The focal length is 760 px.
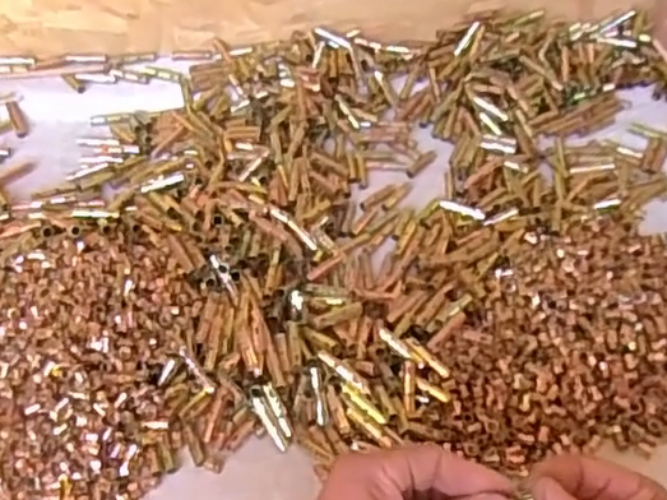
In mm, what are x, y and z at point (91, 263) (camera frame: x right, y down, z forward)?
(-182, 10, 560)

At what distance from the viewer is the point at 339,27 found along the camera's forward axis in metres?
0.80

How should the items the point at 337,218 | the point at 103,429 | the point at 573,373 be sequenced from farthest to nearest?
1. the point at 337,218
2. the point at 573,373
3. the point at 103,429

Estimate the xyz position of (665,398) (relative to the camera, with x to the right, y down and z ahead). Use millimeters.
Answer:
(237, 107, 553)

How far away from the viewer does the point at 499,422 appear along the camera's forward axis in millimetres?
534

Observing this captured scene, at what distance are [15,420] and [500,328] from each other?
13.66 inches

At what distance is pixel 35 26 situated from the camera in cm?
75.1

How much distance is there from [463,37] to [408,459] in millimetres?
553

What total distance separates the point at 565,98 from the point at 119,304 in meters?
0.49

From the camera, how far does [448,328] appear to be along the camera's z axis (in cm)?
56.5

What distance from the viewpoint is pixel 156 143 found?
718 millimetres

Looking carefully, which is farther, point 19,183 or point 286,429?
point 19,183

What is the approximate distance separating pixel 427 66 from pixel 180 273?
378mm

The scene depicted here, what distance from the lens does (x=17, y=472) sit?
481mm

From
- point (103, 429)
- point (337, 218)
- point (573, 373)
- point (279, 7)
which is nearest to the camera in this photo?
point (103, 429)

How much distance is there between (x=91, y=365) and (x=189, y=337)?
0.07 meters

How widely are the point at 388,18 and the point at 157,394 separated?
477 millimetres

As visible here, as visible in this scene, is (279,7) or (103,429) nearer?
(103,429)

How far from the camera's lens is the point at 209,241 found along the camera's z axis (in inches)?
23.33

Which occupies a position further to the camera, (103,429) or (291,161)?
(291,161)

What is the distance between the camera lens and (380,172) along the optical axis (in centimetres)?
71.9

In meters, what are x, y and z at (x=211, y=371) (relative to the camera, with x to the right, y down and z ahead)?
(-0.088, 0.087, 0.536)

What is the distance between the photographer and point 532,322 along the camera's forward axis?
22.61 inches
